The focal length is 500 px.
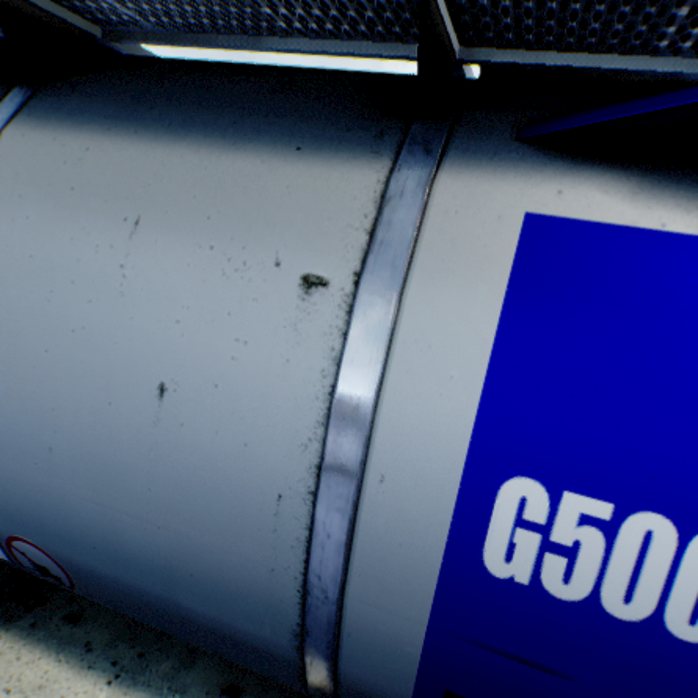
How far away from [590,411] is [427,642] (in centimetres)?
84

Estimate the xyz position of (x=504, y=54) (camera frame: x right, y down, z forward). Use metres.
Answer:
(0.54, -1.02, 1.78)

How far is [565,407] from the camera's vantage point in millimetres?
1232

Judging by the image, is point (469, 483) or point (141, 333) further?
point (141, 333)

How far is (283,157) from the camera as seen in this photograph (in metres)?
1.60

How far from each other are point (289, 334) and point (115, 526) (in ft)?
3.33

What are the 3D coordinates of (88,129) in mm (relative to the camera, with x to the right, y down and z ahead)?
(-918, -770, 1848)

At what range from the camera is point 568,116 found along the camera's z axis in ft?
4.65

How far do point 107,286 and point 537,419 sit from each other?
139cm

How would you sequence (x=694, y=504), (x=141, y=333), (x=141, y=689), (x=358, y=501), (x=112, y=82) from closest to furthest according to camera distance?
(x=694, y=504) → (x=358, y=501) → (x=141, y=333) → (x=112, y=82) → (x=141, y=689)

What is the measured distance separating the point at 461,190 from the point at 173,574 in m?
1.62

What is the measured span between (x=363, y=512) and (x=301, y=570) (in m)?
0.31

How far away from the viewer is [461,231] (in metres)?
1.38

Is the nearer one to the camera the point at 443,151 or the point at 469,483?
the point at 469,483

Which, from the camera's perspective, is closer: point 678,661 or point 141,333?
point 678,661

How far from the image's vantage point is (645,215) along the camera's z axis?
126cm

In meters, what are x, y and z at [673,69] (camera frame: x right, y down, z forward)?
(1.04, -0.89, 1.62)

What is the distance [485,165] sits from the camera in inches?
56.6

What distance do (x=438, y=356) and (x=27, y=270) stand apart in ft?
4.75

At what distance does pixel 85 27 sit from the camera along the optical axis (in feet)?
7.38

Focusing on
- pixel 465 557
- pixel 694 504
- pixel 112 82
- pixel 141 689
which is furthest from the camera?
pixel 141 689

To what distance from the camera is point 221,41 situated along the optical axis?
7.01 feet

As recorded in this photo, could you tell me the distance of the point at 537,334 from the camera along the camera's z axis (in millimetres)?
1263
